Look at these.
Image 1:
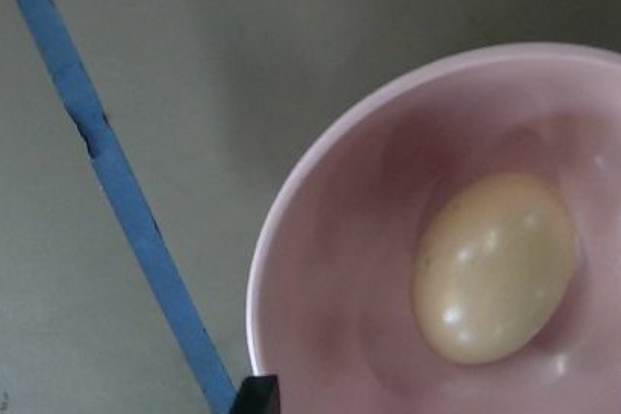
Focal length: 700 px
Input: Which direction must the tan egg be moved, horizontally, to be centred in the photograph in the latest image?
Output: left
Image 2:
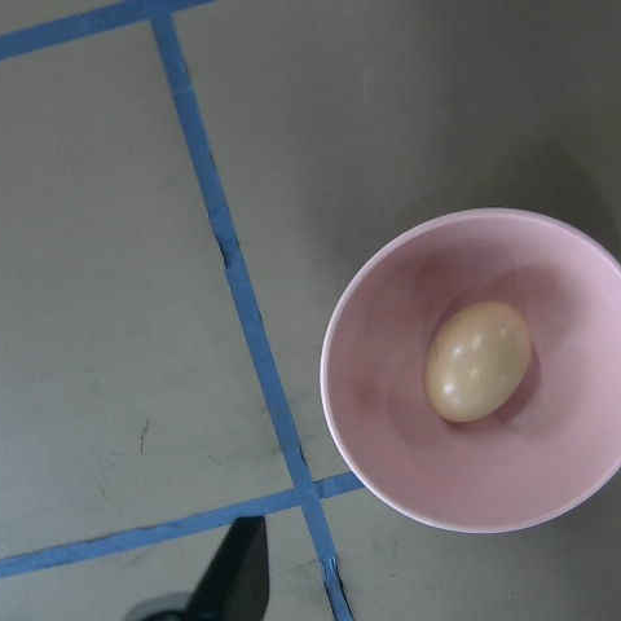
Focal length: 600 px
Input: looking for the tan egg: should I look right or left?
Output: right
